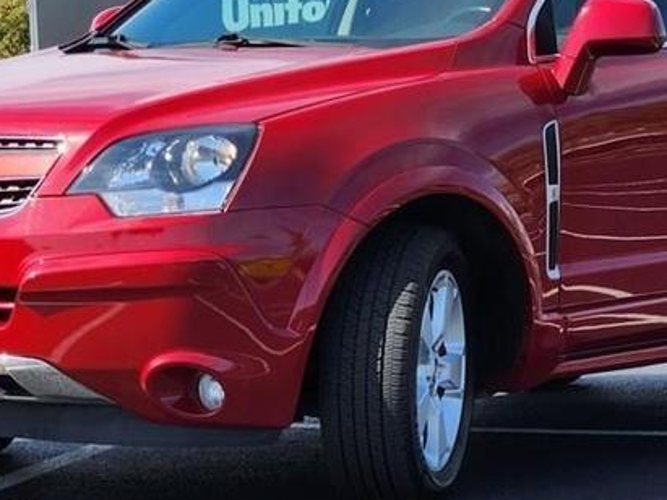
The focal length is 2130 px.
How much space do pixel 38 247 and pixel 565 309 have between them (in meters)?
1.69

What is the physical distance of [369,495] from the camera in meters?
5.82

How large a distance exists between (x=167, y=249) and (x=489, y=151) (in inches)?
42.2

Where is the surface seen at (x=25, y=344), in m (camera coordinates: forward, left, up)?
(5.53, 0.79, -0.24)

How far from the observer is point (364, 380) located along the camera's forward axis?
5.67 metres

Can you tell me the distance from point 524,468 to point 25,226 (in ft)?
6.71

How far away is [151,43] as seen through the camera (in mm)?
6904

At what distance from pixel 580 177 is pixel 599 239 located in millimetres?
213

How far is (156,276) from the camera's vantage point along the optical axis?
543 cm

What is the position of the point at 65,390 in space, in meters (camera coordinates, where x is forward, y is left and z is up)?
(5.57, 0.69, -0.36)

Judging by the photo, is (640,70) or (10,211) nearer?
(10,211)

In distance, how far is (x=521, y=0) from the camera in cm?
640

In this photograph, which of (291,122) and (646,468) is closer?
(291,122)

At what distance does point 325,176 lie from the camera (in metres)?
5.60

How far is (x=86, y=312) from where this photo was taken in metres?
5.48

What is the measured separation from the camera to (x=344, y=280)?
5.75m

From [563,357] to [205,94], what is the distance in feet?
4.82

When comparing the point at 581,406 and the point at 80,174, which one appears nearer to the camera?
the point at 80,174

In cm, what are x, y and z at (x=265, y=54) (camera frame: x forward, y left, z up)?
(620, 20, 57)

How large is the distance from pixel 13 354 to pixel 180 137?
71 cm

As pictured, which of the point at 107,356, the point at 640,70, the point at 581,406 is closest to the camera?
the point at 107,356

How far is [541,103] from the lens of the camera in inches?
245

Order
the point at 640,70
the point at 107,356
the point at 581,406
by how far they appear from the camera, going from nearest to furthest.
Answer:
1. the point at 107,356
2. the point at 640,70
3. the point at 581,406
